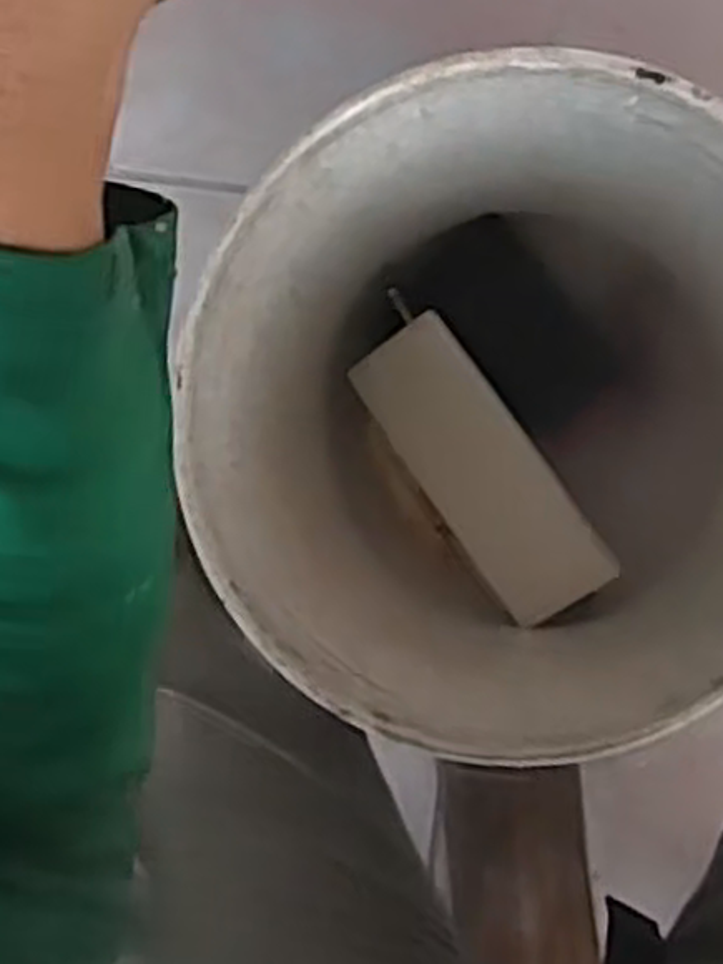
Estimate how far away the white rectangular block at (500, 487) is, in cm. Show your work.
Edge pixels: (388, 338), (575, 604)
Physical size: about 19.8 cm
Size in pixels = sqrt((575 - 388)^2 + (604 - 338)^2) = 325 px
Focal length: about 1220 px
Depth = focal length * physical size / size in pixels = 1220 * 19.8 / 325 = 74.3 cm
